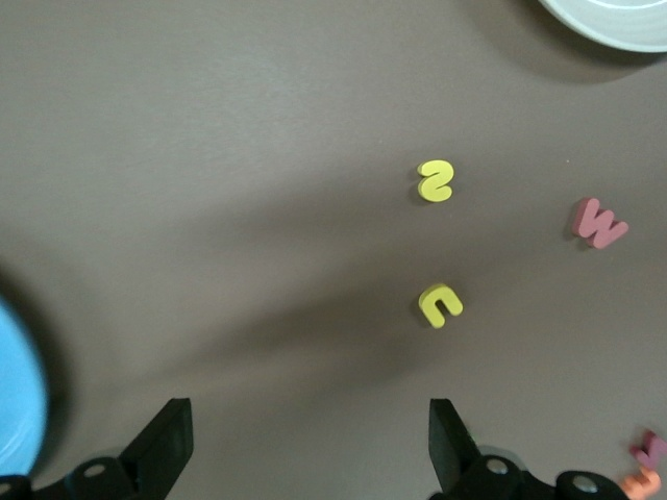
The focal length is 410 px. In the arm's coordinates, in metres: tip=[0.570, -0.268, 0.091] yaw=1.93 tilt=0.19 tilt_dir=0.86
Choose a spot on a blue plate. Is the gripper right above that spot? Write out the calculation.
Blue plate: at (24, 400)
Spot straight below the gripper: (306, 314)
Gap right in the picture: about -0.165 m
Gap up in the picture: about -0.036 m
Picture right, in the arm's axes = (cos(yaw), sin(yaw)) = (cos(1.93), sin(1.93)) = (-0.352, 0.936)
Picture up, in the arm's axes = (-sin(yaw), cos(yaw)) = (-0.936, -0.352)
Move = gap right * picture right + gap up * picture up = -0.165 * (-0.352, 0.936) + (-0.036) * (-0.936, -0.352) = (0.092, -0.142) m
Target = tip + move = (0.570, -0.268) + (0.092, -0.142) = (0.662, -0.410) m
Distance to move = sqrt(0.092^2 + (-0.142)^2) = 0.169 m
Lined up (within 0.02 m)? 0.169 >= 0.02, so no
